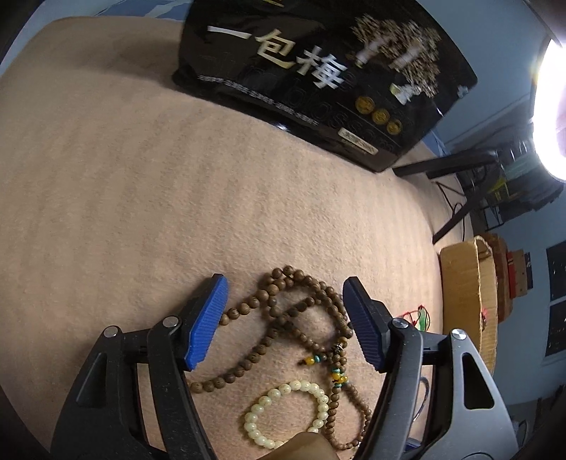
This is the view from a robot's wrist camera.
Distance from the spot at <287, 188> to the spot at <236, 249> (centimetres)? 6.0 cm
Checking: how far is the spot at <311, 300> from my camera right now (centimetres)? 13.4 cm
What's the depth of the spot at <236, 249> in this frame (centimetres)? 12.5 cm
